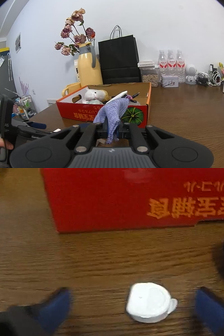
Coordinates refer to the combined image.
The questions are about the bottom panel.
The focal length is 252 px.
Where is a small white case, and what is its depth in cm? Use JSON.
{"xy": [150, 302], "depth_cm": 15.3}
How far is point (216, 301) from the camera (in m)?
0.118
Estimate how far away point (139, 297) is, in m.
0.156
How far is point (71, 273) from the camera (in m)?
0.192
